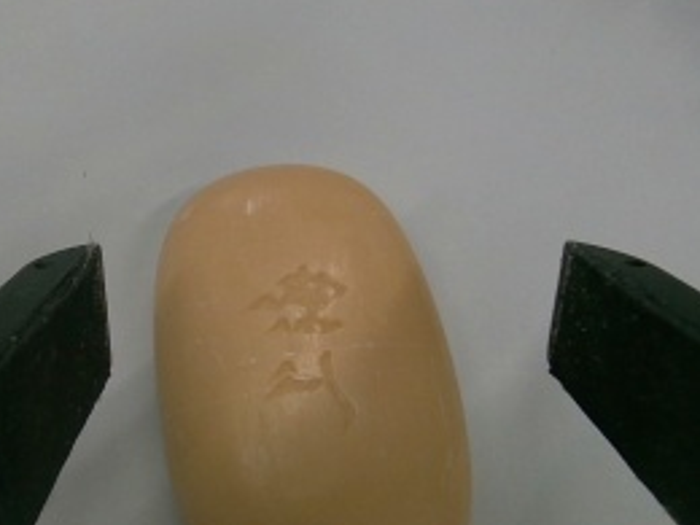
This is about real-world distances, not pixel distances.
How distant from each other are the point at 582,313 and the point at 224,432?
2.42 inches

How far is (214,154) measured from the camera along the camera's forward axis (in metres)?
0.152

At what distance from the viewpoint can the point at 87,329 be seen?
0.084 meters

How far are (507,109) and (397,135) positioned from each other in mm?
35

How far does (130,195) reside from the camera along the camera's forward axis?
143 millimetres

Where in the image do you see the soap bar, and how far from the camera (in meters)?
[310,364], 0.106 meters

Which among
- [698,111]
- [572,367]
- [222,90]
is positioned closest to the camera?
[572,367]

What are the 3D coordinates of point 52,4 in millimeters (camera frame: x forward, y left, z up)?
(166, 92, 80)

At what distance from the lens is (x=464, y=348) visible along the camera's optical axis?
14.0 cm

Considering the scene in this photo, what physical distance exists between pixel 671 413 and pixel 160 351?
0.278ft

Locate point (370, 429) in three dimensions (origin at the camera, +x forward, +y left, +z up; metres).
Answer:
(0.104, -0.003, -0.029)

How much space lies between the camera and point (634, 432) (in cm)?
8.6

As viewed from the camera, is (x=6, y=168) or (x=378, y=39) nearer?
(x=6, y=168)

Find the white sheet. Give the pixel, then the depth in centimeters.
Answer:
[103, 52], 16.1 centimeters

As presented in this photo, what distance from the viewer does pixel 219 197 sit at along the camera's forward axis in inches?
4.83

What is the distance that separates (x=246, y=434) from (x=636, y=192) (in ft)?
0.410

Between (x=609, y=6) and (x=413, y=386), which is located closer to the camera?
(x=413, y=386)

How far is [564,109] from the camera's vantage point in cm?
17.7

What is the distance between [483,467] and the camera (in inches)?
5.09
